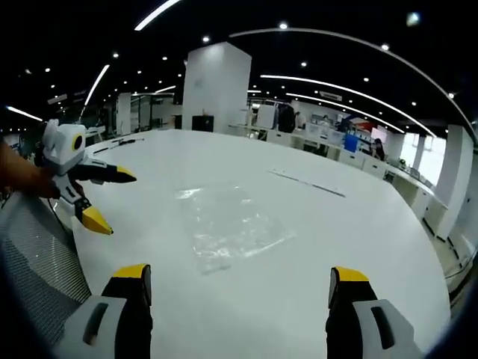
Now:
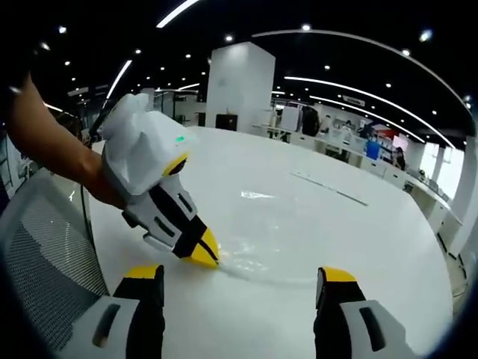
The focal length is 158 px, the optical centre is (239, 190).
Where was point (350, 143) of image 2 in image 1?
[328, 137]
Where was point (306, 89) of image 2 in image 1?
[283, 87]
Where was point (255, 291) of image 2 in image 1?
[242, 288]
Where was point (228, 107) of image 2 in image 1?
[205, 108]
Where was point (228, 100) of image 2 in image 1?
[205, 101]
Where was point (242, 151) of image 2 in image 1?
[219, 151]
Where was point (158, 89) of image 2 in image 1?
[135, 93]
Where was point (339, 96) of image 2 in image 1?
[316, 92]
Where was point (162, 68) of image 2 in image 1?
[139, 72]
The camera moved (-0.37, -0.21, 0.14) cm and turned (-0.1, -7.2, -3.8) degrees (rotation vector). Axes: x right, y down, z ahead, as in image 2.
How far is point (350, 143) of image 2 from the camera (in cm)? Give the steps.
Same point in image 1: (328, 137)
Lens distortion: too large to triangulate
Estimated depth ≈ 190.9 cm
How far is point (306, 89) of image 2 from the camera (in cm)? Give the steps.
Same point in image 1: (283, 87)
Lens distortion: too large to triangulate
Estimated depth ≈ 431.4 cm
